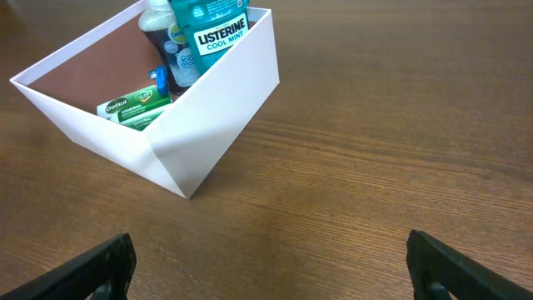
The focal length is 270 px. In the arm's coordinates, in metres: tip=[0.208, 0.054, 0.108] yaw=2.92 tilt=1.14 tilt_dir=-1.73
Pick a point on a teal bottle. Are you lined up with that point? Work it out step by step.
Teal bottle: pixel (211, 20)
Spot straight below the gripper: below the image
Error right in the image ≈ -0.053 m
Error up in the image ≈ 0.223 m
Image right, in the arm's axes = (cos(yaw), sin(yaw)) = (cos(2.92), sin(2.92)) = (-0.976, 0.220)
Image up, in the arm's axes = (-sin(yaw), cos(yaw)) = (-0.220, -0.976)
Move = error right × image right + error up × image up = -0.053 × (-0.976, 0.220) + 0.223 × (-0.220, -0.976) = (0.003, -0.229) m
New position = tip + move = (0.208, 0.054) + (0.003, -0.229) = (0.211, -0.175) m
Length of the move = √(0.003² + (-0.229)²) = 0.229 m
Lined up (within 0.02 m)? 0.229 ≥ 0.02, so no
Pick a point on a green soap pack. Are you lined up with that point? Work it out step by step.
Green soap pack: pixel (134, 109)
Spot straight below the gripper: below the image
Error right in the image ≈ -0.164 m
Error up in the image ≈ 0.201 m
Image right, in the arm's axes = (cos(yaw), sin(yaw)) = (cos(2.92), sin(2.92)) = (-0.976, 0.220)
Image up, in the arm's axes = (-sin(yaw), cos(yaw)) = (-0.220, -0.976)
Move = error right × image right + error up × image up = -0.164 × (-0.976, 0.220) + 0.201 × (-0.220, -0.976) = (0.116, -0.232) m
New position = tip + move = (0.208, 0.054) + (0.116, -0.232) = (0.324, -0.178) m
Length of the move = √(0.116² + (-0.232)²) = 0.259 m
Lined up (within 0.02 m)? 0.259 ≥ 0.02, so no
